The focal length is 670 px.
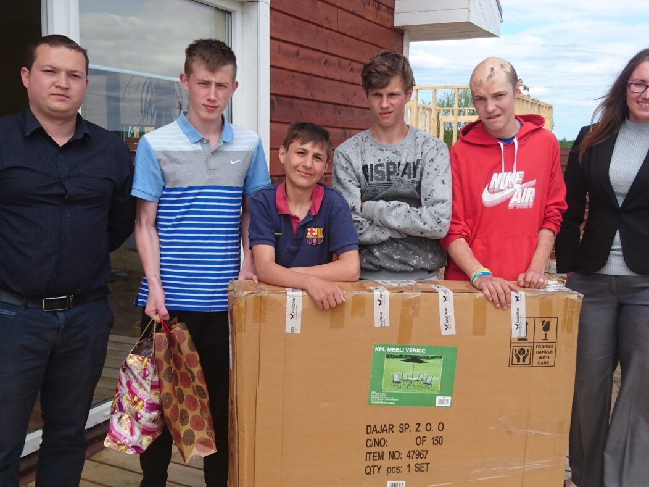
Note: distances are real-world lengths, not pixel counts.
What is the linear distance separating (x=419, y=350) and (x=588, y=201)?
3.43 feet

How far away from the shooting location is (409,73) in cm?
229

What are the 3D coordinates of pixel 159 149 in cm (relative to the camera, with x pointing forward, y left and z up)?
(216, 53, 30)

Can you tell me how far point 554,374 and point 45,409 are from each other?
1620 mm

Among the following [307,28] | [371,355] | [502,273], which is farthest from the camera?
[307,28]

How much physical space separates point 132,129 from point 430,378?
203 centimetres

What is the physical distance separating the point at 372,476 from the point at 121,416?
0.81 metres

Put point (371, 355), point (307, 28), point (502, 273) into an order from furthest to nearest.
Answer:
point (307, 28) > point (502, 273) > point (371, 355)

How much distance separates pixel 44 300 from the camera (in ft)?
6.57

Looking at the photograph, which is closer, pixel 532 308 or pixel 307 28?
pixel 532 308

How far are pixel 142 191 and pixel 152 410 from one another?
0.69 meters

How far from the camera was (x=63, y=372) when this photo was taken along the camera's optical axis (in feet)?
6.95

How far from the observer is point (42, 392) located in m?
2.14

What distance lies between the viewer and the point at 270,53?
4013 mm

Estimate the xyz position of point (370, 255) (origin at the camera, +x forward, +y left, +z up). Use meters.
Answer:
(2.38, -0.17, -0.04)

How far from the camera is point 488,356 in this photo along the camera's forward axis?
6.74 feet

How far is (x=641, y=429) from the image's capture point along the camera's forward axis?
2.40m

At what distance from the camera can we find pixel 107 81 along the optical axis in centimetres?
312

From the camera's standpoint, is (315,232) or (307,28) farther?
(307,28)

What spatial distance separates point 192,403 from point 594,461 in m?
1.56

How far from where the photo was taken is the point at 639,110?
90.8 inches

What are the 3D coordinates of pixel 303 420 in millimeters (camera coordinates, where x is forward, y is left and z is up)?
(1987, 60, -524)

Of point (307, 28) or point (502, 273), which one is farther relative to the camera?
point (307, 28)
